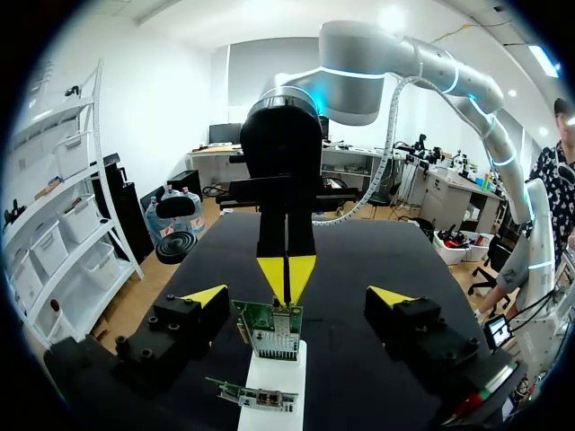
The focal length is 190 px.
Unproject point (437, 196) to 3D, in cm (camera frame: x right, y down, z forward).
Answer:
(141.0, -23.5, 150.0)

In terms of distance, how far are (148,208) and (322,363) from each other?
6.483 feet

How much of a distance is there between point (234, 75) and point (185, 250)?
288.6cm

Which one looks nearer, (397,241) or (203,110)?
(397,241)

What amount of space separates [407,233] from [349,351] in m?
0.438

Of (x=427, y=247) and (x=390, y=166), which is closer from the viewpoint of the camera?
(x=427, y=247)

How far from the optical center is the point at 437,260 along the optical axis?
0.407 metres

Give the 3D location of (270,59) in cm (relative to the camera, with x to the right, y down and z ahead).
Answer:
(-39.6, -249.6, 214.3)

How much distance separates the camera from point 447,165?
207.4cm

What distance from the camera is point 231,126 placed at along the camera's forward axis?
2700 millimetres

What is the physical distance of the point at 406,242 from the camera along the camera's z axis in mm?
484

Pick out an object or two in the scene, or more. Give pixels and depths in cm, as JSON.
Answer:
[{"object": "green circuit boards", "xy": [270, 331], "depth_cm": 16.8}]

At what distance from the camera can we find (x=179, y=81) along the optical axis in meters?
1.696

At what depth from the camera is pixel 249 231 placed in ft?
1.729

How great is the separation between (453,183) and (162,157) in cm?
325.4

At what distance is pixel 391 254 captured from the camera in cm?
44.2

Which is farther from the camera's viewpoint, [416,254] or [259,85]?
[259,85]

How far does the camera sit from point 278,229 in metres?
0.161
